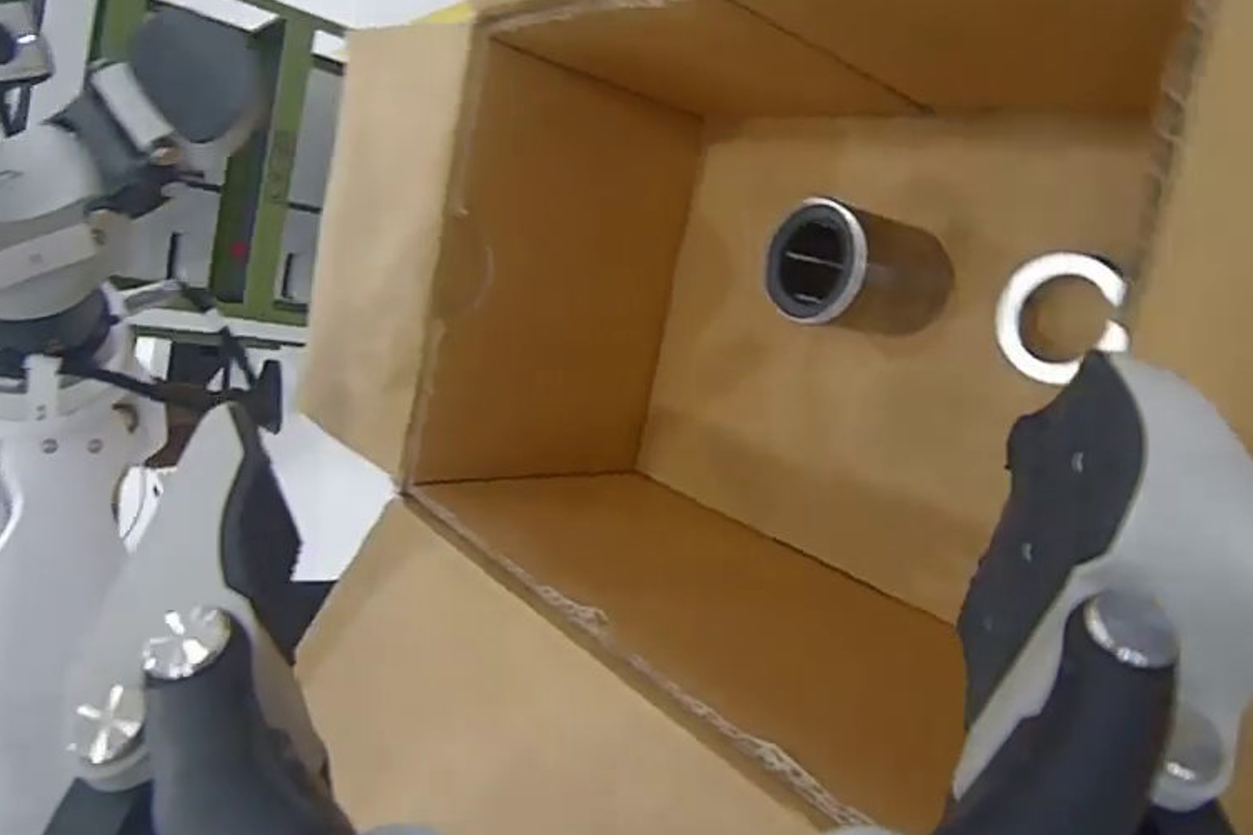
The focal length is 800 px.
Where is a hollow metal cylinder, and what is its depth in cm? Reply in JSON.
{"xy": [833, 265], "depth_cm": 33.2}
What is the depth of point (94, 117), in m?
0.282
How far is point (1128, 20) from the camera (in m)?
0.212
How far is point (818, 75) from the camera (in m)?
0.336
